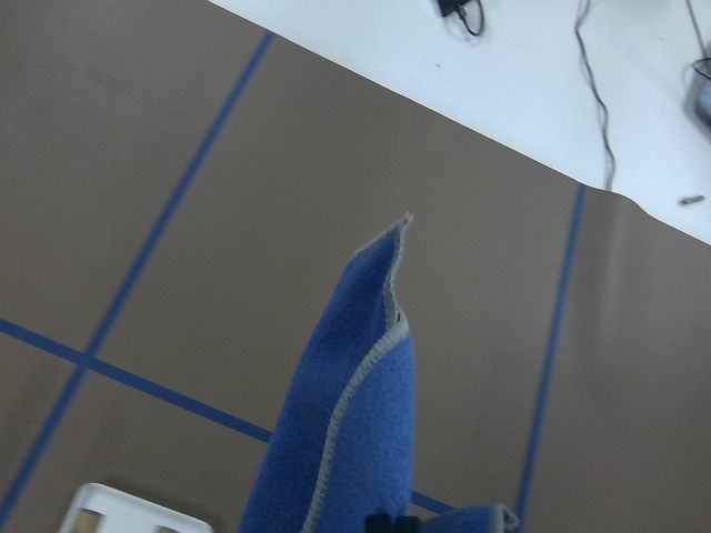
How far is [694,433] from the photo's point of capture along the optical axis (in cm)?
55.1

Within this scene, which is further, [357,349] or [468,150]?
[468,150]

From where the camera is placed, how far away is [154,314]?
0.459m

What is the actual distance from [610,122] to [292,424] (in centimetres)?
67.4

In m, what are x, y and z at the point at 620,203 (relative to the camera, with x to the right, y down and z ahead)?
(0.321, -0.080, 0.628)

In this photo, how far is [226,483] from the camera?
0.429 m

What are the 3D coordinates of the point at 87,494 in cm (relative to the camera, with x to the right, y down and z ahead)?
(-21.0, 17.6, 40.2)

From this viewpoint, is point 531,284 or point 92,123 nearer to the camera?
point 92,123

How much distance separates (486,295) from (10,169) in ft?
1.550

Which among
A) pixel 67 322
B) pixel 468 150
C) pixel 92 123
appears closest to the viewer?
pixel 67 322

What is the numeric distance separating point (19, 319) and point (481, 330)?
0.423m

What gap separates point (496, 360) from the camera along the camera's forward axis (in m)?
0.523

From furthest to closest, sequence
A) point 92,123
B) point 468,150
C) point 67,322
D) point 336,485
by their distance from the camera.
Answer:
1. point 468,150
2. point 92,123
3. point 67,322
4. point 336,485

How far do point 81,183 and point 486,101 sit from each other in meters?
0.470

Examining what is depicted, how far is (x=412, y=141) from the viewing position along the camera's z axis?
583mm

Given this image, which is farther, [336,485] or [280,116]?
[280,116]

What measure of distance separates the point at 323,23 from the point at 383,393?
0.548m

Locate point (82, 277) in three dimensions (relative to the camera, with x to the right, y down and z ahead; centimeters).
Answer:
(-24.0, 0.7, 45.4)

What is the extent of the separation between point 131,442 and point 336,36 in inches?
19.15

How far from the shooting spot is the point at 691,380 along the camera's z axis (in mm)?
571

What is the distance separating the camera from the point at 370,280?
8.69 inches

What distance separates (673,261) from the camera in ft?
2.034

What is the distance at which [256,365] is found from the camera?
1.527 ft
